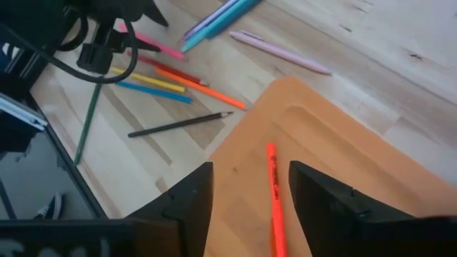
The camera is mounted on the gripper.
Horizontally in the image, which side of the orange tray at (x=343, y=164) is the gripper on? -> Left.
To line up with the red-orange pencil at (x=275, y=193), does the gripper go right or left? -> Right.
